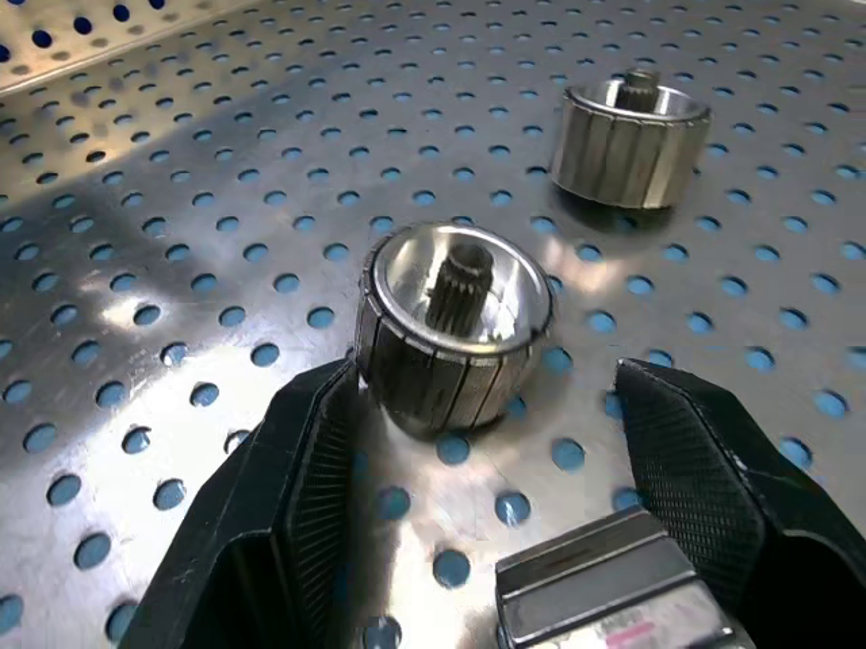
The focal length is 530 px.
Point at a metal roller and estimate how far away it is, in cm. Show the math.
Location: (455, 314)
Opposite edges: (443, 427), (464, 226)
Apparent size = sqrt((464 - 443)^2 + (427 - 226)^2) = 202 px
Actual size: about 4.0 cm
Distance from the camera = focal length * actual size / apparent size = 530 * 4.0 / 202 = 10.5 cm
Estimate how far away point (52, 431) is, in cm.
10.7
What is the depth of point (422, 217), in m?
0.145
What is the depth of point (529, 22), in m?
0.217
